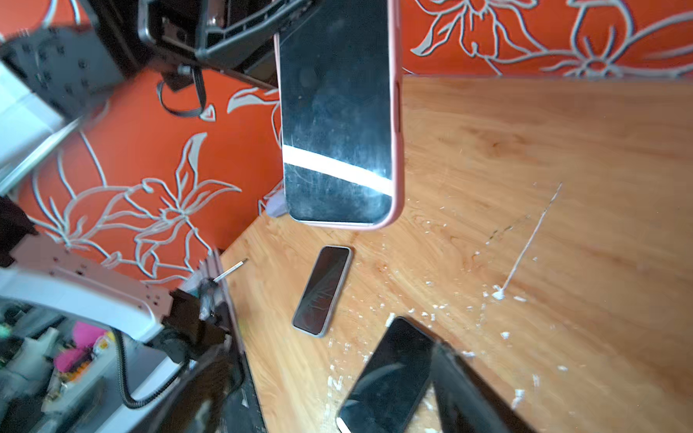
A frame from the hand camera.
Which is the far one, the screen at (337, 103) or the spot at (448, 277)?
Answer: the spot at (448, 277)
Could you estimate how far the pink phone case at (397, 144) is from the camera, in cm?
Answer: 11.9 cm
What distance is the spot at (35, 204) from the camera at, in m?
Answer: 0.508 m
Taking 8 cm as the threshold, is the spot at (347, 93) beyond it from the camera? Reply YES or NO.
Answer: YES
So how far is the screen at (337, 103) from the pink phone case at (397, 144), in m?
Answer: 0.039 m
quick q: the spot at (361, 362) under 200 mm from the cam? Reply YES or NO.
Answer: NO
